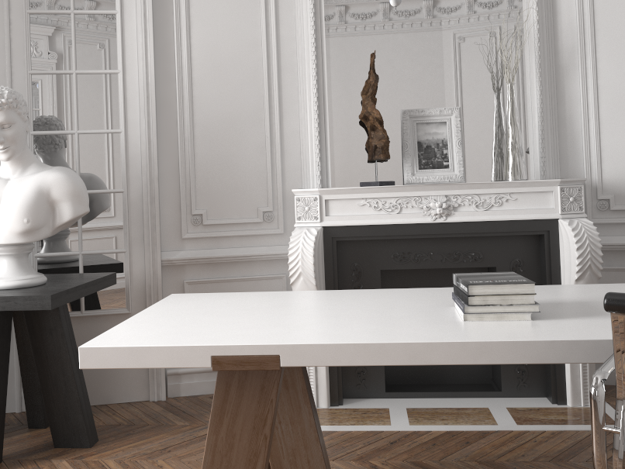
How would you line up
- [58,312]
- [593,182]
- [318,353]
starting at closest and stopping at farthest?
[318,353]
[58,312]
[593,182]

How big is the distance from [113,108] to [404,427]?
88.9 inches

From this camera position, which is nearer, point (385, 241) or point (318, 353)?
point (318, 353)

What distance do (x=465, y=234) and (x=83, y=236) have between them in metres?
2.06

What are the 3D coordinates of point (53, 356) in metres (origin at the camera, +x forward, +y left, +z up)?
(3.17, 1.19, -0.56)

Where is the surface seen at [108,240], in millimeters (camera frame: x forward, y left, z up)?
(3778, 1128, -34)

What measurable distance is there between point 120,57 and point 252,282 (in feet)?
4.84

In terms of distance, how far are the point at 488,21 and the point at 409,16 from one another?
441mm

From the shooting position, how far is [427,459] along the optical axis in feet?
9.70

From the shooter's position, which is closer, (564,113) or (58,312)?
(58,312)

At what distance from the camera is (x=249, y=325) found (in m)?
2.05

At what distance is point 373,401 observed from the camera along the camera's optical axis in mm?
3739

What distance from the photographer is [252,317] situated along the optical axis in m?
2.17

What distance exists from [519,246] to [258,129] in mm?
1586

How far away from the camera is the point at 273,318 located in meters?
2.13

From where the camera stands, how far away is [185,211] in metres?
3.90

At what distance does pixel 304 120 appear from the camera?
3.98m

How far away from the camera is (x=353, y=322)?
2.03m

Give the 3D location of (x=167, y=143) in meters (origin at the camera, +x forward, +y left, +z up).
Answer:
(3.86, 0.83, 0.52)

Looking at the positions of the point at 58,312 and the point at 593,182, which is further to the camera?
the point at 593,182

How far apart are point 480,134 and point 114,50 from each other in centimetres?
211

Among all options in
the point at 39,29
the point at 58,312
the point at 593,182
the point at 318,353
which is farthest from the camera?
the point at 593,182

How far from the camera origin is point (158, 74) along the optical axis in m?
3.83
